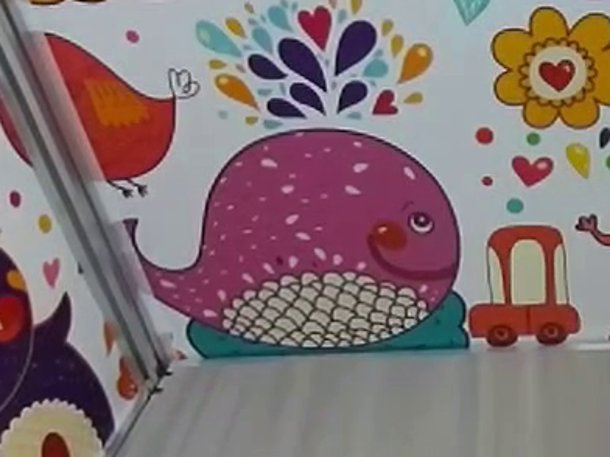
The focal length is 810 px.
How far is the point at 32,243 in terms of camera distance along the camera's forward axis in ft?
3.175

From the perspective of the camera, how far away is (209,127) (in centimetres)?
93.9

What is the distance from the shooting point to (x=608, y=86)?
78.7 centimetres

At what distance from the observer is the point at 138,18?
2.942 feet

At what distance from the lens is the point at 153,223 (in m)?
1.021

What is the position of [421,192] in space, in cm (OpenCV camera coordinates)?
(12.6, -4.0, 90.8)

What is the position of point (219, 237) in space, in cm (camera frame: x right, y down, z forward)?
(-9.1, 1.1, 101.0)

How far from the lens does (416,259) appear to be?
957 millimetres

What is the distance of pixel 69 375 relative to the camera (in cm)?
100.6

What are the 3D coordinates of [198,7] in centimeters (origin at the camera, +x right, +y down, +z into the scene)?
(-9.4, -21.3, 86.9)

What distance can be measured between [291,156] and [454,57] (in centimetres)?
21.4

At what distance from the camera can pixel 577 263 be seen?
35.64 inches

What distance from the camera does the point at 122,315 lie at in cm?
107.1
